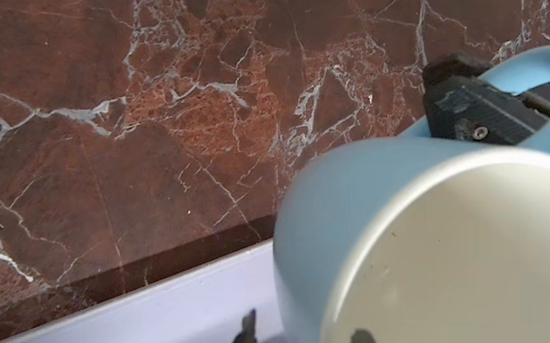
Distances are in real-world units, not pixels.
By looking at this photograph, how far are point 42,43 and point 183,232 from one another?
131 millimetres

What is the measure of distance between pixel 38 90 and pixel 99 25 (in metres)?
0.05

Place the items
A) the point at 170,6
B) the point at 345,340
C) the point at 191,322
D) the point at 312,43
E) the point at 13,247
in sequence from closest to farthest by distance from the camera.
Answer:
the point at 345,340 → the point at 13,247 → the point at 170,6 → the point at 191,322 → the point at 312,43

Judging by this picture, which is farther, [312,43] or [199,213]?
[312,43]

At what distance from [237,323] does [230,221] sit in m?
0.06

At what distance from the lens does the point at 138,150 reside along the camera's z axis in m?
0.26

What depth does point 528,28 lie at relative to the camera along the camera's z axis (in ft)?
1.45

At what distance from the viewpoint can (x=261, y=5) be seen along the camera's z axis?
292 millimetres

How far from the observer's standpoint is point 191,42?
0.892ft

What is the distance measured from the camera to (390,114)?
1.161 feet

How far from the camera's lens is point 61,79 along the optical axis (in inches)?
9.50

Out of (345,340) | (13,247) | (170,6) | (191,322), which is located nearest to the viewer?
(345,340)

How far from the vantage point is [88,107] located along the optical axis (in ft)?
0.81

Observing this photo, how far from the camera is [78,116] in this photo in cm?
24.7

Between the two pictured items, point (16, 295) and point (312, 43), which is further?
point (312, 43)

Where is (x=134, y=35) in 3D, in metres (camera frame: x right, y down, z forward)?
(-0.084, -0.078, 0.256)

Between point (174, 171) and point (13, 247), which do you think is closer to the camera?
point (13, 247)

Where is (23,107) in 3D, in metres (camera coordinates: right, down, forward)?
(-0.133, -0.033, 0.235)

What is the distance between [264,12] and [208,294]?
18.1 centimetres

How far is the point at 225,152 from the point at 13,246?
0.12 m

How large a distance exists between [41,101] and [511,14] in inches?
17.40

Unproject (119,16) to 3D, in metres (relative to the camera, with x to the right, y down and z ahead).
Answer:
(-0.092, -0.087, 0.251)

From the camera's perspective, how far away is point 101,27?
0.25 meters
